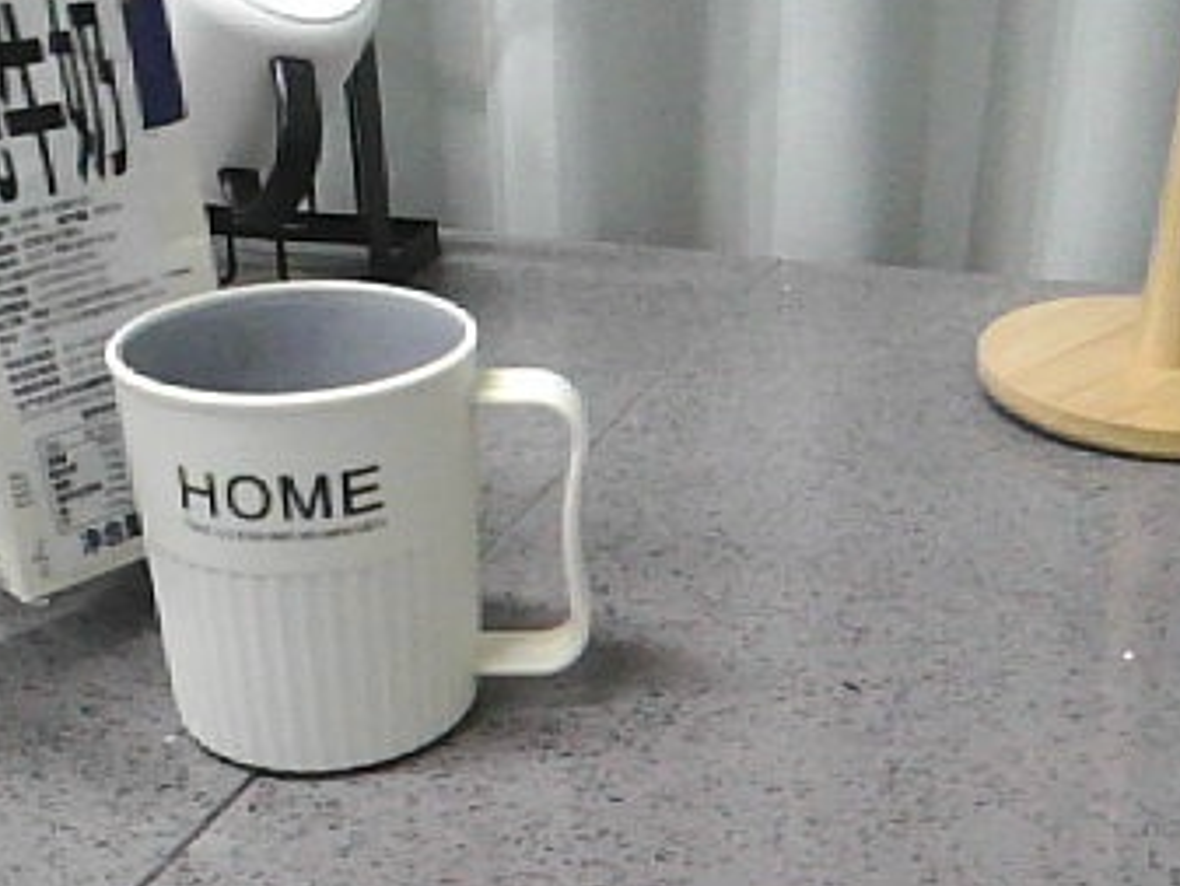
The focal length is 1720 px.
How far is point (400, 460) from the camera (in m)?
0.371
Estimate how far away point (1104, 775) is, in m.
0.402
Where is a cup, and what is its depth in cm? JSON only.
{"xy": [295, 414], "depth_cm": 35.5}
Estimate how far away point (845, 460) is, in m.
0.566
